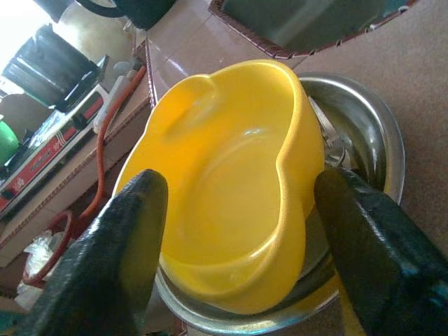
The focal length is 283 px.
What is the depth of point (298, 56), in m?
0.228
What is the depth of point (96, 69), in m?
0.976
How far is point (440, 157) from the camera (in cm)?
11.4
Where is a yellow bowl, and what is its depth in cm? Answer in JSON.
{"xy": [231, 175], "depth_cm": 16.7}
